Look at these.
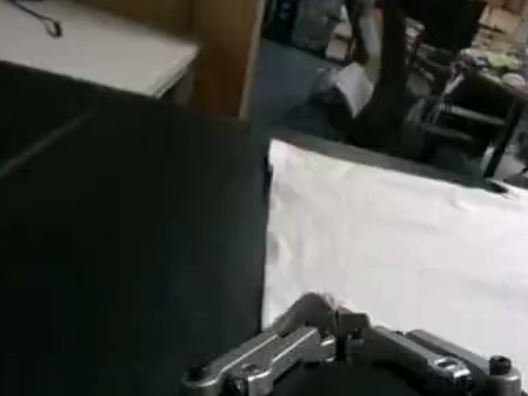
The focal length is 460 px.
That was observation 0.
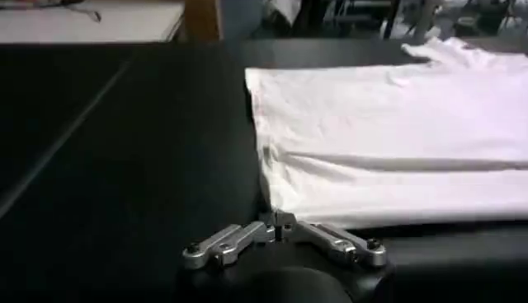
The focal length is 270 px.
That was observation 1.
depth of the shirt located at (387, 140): 326 mm
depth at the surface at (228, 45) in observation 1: 631 mm
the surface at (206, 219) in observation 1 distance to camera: 257 mm
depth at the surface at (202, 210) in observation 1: 266 mm
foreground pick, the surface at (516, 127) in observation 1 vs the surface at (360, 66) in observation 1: The surface at (516, 127) in observation 1
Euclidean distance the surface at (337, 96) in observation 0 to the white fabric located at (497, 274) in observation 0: 3640 mm
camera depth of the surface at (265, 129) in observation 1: 354 mm
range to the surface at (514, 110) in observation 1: 385 mm
